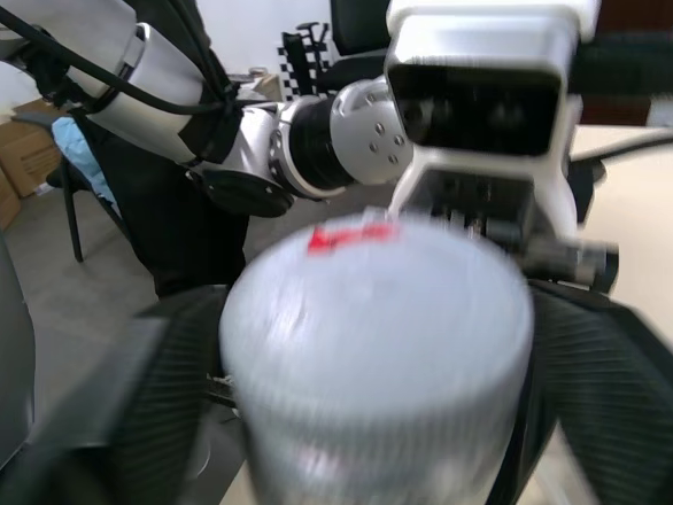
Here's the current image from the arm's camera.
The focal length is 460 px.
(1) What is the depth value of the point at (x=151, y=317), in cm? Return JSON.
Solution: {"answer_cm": 7.5}
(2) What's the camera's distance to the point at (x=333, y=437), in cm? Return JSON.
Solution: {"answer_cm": 6.2}
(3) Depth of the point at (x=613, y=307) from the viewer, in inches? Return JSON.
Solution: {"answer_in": 2.9}
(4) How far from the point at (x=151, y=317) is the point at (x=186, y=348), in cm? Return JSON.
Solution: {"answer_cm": 0.8}
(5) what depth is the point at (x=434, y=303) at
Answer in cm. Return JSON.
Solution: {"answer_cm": 7.6}
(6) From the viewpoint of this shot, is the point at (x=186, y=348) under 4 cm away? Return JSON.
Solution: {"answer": false}
